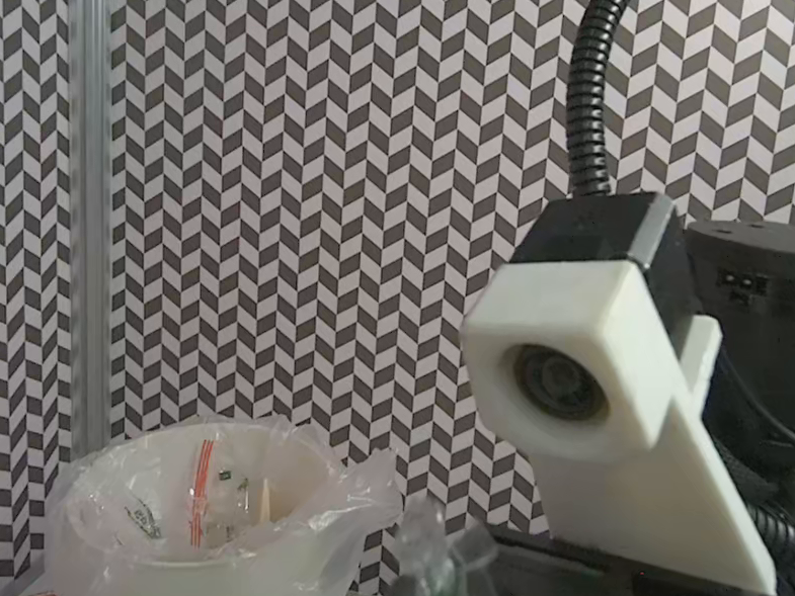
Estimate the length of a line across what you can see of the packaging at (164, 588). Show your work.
True size ~ 18.9 cm
Endpoints: (50, 587), (344, 592)
Size in the image = sqrt((344 - 50)**2 + (592 - 587)**2) = 294 px
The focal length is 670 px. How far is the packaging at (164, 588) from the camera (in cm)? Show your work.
Distance = focal length * true size / size in the image = 670 * 18.9 / 294 = 43.1 cm
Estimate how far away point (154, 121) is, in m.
0.766
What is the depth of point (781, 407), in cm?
19.7
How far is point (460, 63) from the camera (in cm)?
69.8
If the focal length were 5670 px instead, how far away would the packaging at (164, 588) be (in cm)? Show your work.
Distance = focal length * true size / size in the image = 5670 * 18.9 / 294 = 364.5 cm
